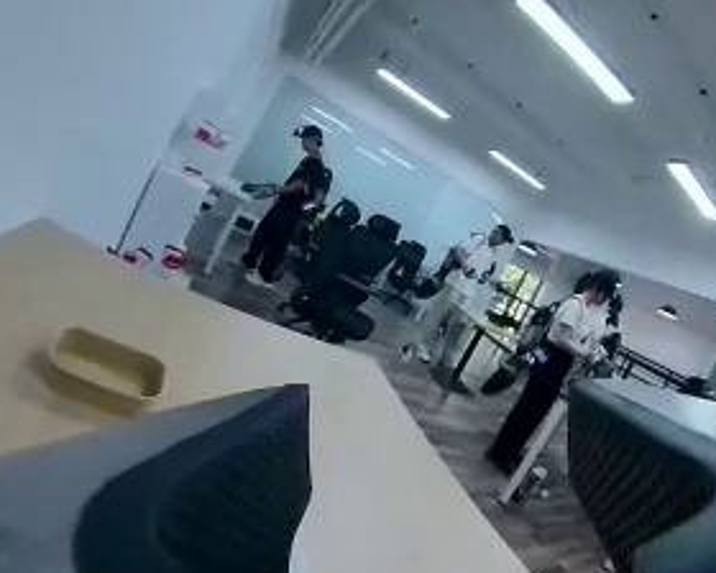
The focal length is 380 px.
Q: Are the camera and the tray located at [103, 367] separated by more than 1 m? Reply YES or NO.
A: NO
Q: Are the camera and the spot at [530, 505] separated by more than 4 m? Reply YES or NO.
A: NO
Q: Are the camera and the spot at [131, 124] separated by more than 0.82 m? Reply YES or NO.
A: YES
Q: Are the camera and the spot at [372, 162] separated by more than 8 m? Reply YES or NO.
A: NO
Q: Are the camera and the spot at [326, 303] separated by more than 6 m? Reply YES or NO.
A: NO
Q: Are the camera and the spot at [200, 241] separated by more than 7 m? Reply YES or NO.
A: NO
